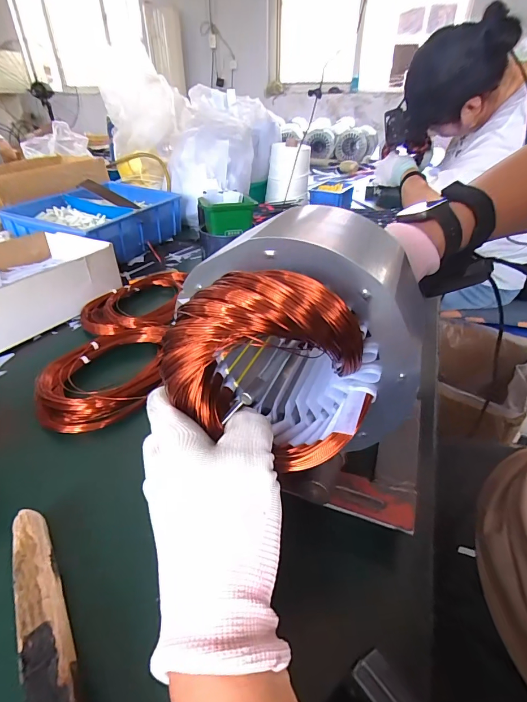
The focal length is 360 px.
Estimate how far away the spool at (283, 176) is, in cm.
93.2
